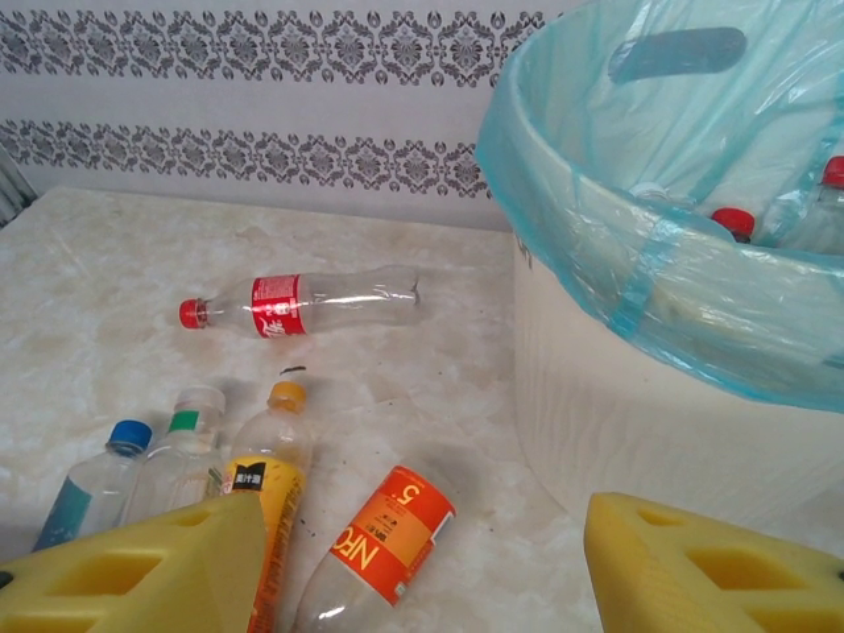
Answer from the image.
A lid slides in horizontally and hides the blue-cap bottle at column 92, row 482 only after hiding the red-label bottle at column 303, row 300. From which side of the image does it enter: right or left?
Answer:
Right
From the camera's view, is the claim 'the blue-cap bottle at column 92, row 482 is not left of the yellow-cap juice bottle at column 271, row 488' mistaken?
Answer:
Yes
